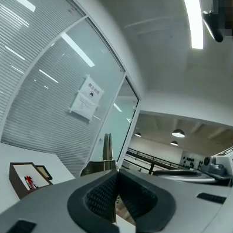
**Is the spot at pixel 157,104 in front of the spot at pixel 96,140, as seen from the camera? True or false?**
false

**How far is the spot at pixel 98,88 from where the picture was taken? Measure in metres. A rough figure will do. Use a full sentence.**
Relative to the camera, the spot at pixel 98,88 sits at a depth of 1.2 metres.

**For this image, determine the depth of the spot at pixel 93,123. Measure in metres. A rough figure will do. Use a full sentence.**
The estimated depth of the spot at pixel 93,123 from the camera is 1.2 metres.

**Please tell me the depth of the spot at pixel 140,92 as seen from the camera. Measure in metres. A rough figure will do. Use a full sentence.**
Looking through the camera, the spot at pixel 140,92 is about 2.2 metres away.

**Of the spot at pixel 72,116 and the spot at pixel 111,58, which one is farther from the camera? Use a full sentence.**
Ranking the spot at pixel 111,58 and the spot at pixel 72,116 by depth, the farther comes out as the spot at pixel 111,58.

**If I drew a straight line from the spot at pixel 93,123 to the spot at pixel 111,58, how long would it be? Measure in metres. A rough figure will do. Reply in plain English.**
Straight-line distance, the spot at pixel 93,123 to the spot at pixel 111,58: 1.0 metres.

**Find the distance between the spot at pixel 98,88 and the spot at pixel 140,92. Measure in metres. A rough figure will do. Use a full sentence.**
In the real scene, the spot at pixel 98,88 and the spot at pixel 140,92 are separated by 1.4 metres, point to point.

